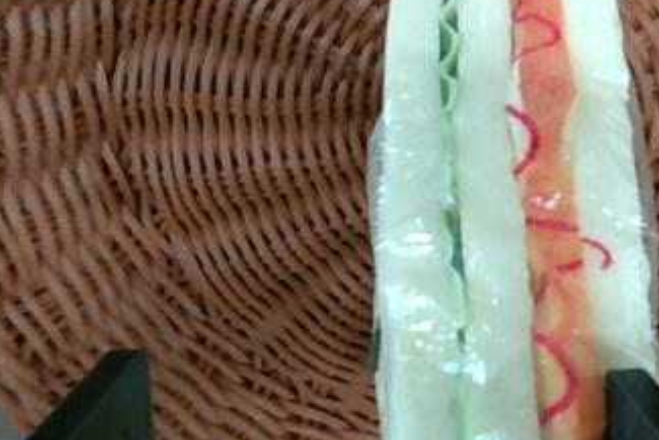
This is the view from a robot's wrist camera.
claw tip to the basket at 98,21 distance (centimetres)	13
distance, fingertips to the sandwich at 511,264 (centimetres)	4
